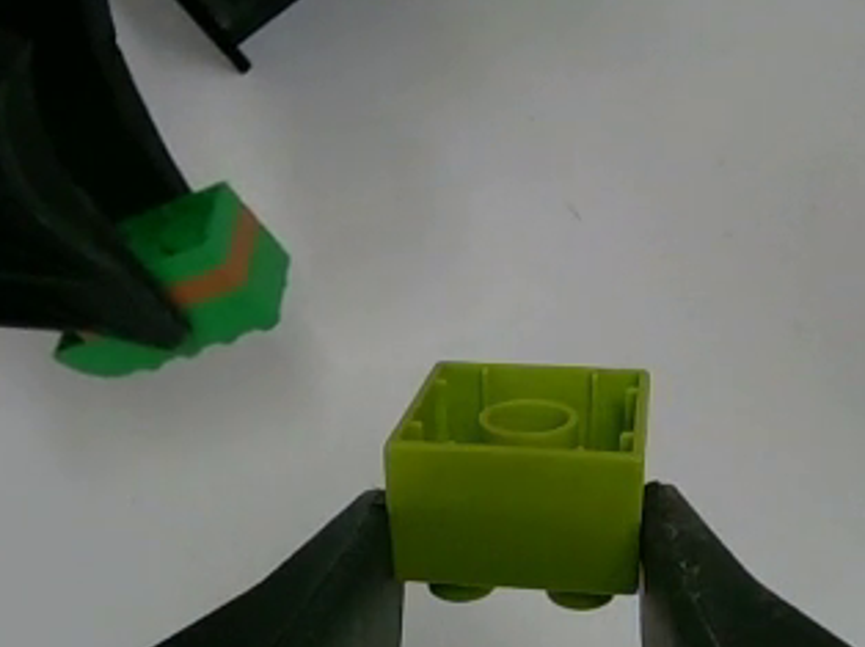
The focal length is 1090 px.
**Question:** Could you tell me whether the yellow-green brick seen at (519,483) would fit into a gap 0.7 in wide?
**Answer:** no

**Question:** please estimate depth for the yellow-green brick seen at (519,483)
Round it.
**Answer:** Approximately 13 cm.

